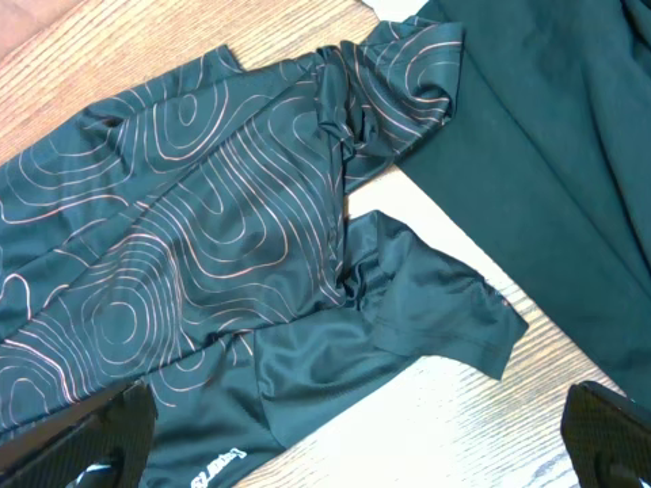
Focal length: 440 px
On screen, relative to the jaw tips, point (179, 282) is higher.
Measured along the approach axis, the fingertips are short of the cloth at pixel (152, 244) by 26.3 cm.
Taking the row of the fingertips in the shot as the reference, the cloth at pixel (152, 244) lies above it.
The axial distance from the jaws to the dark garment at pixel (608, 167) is 21.0 cm.
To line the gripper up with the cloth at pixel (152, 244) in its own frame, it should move 17.6 cm to the left and 8.5 cm down.
